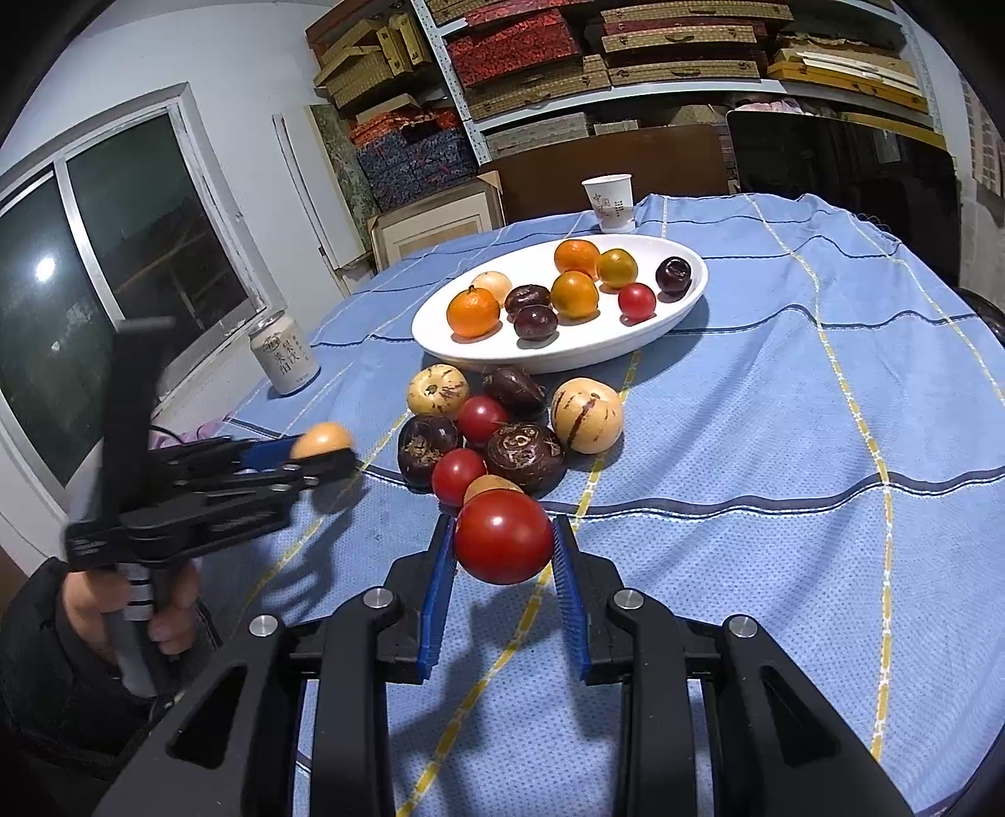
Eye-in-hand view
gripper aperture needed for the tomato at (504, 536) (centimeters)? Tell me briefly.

Around 2.9 cm, I'd say.

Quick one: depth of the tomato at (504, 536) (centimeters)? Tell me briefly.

It's roughly 10.6 cm from the lens.

